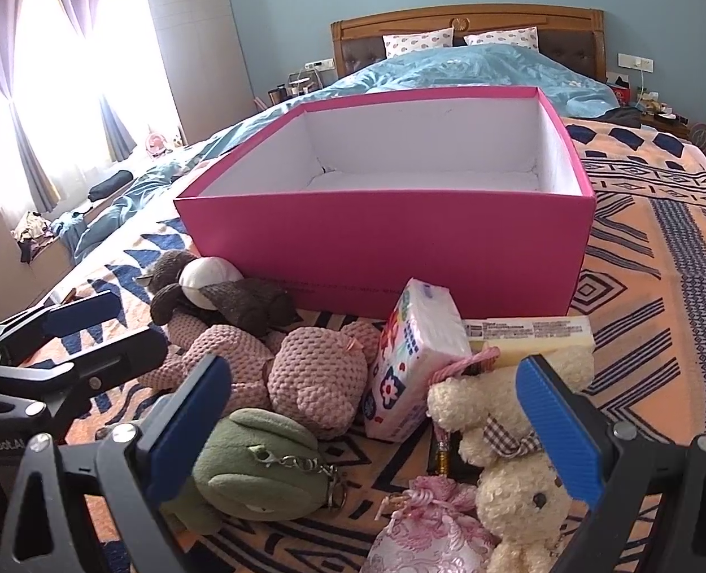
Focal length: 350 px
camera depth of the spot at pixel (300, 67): 228.0cm.
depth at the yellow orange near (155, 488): No yellow orange in view.
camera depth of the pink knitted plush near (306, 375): 16.1cm.
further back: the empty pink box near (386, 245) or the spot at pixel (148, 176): The spot at pixel (148, 176).
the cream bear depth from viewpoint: 11.3cm.
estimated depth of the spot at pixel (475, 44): 146.8cm.
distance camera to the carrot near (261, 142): No carrot in view.
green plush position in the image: (261, 465)
